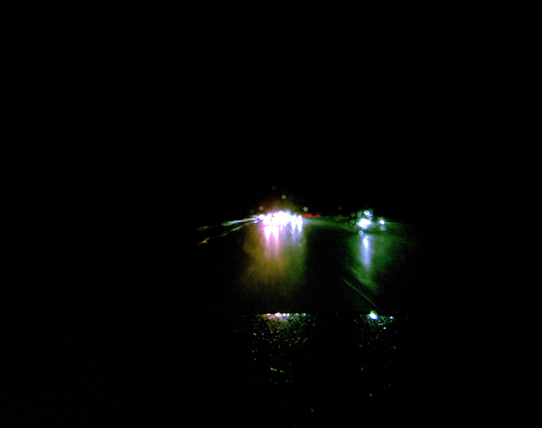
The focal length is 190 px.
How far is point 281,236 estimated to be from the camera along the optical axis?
46.2ft

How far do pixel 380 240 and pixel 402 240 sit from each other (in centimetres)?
106

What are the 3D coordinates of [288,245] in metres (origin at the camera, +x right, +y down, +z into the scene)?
(0.89, 1.54, 10.17)

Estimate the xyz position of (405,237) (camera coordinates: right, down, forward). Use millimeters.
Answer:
(8264, 1289, 11768)

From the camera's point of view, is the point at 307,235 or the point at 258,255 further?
the point at 307,235

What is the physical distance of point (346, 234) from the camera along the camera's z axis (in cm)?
1429

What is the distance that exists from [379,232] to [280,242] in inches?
339

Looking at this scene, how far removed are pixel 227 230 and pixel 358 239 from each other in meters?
13.5

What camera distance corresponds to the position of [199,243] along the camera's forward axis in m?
12.4

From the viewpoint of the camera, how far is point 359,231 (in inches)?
646

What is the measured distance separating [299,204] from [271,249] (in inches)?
233

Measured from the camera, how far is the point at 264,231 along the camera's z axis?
18.8 meters

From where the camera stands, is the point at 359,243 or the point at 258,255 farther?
the point at 359,243

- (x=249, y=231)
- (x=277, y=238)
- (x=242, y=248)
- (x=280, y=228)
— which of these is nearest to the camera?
(x=242, y=248)

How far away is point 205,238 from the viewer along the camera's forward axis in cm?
1377

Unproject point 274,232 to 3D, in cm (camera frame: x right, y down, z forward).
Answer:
(19, 148, 1763)

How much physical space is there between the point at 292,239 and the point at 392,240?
18.3ft

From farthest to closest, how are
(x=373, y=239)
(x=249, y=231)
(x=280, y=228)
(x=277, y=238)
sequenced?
1. (x=280, y=228)
2. (x=249, y=231)
3. (x=277, y=238)
4. (x=373, y=239)

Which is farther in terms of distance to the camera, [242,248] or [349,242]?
[349,242]

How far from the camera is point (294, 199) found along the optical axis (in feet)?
11.1

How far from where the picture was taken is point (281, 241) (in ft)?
38.3

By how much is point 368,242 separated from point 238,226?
19690 mm

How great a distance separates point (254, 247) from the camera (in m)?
9.88
